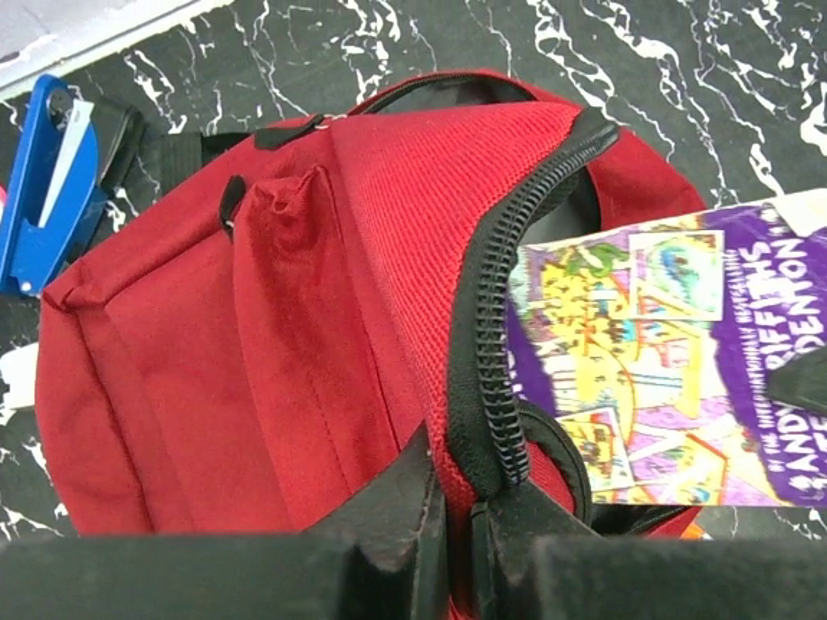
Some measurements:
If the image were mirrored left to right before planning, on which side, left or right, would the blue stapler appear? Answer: Right
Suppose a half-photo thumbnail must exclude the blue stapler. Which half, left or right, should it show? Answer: Right
